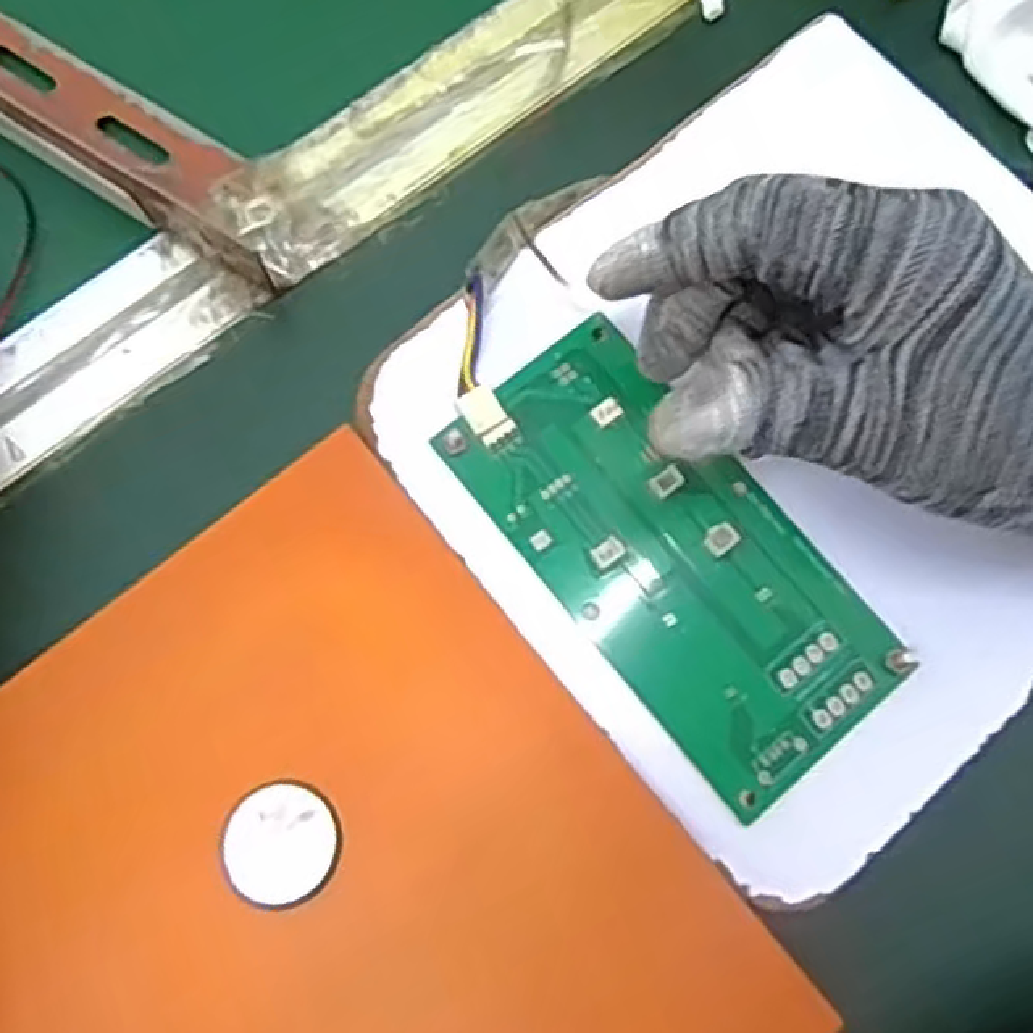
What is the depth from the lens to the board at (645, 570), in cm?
29.9
